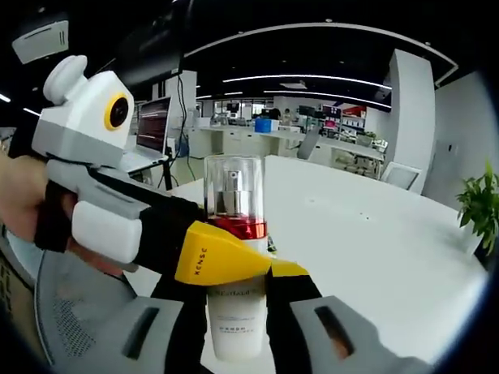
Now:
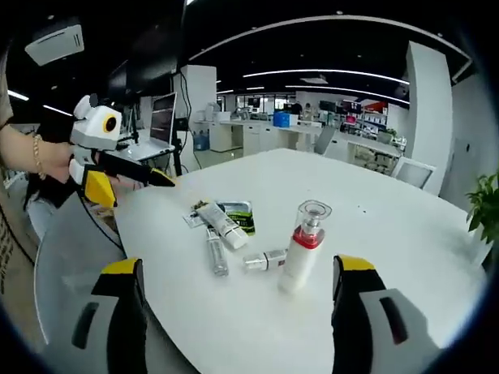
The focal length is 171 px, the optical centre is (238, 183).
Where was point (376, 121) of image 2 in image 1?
[354, 124]
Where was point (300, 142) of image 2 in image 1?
[281, 147]
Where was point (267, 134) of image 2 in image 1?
[249, 140]
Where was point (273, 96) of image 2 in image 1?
[250, 102]
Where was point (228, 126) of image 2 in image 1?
[208, 132]
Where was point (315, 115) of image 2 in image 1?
[293, 120]
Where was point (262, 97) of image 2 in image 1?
[240, 102]
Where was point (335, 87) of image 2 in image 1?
[314, 92]
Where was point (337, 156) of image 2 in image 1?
[321, 161]
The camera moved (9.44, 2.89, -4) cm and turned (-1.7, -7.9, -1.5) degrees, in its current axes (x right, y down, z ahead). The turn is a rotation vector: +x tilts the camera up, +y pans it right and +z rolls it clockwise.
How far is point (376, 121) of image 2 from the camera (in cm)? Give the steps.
In image 1: (354, 124)
Lens distortion: too large to triangulate
Depth ≈ 394.5 cm
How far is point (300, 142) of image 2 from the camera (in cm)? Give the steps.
In image 1: (281, 147)
Lens distortion: small
Without the rotation = (281, 147) rotated by (1.7, 7.9, 1.5) degrees = (309, 141)
Disparity in x = 309 - 300 = 9 px, too small to triangulate
Depth ≈ 299.9 cm
